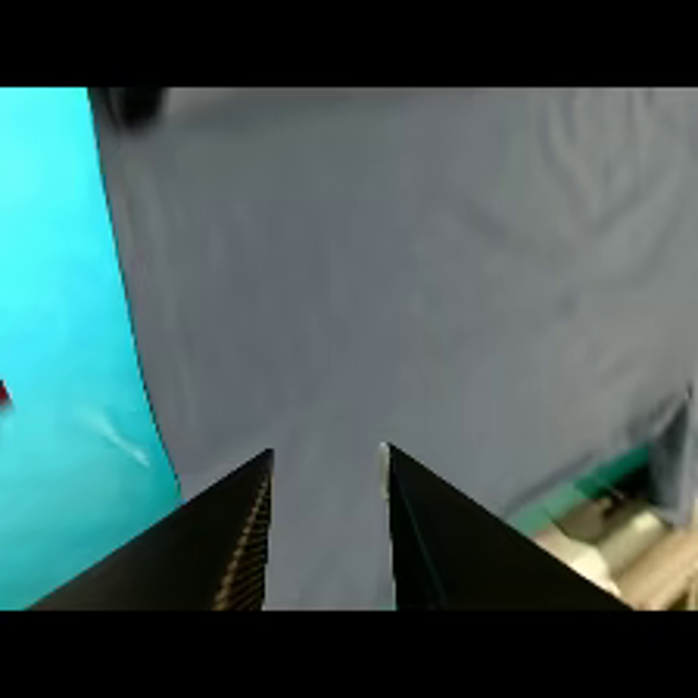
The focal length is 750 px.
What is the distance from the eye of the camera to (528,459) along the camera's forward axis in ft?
1.644

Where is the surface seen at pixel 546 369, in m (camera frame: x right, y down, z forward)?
(0.144, 0.005, 0.487)

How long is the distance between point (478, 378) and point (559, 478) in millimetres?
137

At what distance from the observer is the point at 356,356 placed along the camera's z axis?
377 mm

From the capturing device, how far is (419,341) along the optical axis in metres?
0.402

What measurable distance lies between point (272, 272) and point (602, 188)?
254mm

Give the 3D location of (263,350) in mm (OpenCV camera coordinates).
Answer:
(-28, -5, 340)

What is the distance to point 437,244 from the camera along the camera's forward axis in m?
0.395

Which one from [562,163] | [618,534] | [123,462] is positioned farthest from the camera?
[618,534]

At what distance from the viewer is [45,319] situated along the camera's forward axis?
10.86 inches

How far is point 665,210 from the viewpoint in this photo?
52.3cm

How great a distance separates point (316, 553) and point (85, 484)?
0.141 metres

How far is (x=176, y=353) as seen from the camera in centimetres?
31.2

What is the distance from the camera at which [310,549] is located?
0.392 m

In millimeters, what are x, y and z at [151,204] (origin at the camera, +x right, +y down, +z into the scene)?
(-67, -61, 289)

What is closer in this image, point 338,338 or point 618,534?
point 338,338

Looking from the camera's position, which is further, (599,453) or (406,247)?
(599,453)

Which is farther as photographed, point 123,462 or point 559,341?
point 559,341

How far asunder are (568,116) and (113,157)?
28.2 cm

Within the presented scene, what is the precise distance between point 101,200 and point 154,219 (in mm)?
22

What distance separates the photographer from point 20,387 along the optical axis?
0.277m

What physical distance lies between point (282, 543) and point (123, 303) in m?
0.154

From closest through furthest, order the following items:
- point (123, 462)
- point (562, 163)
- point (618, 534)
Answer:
1. point (123, 462)
2. point (562, 163)
3. point (618, 534)
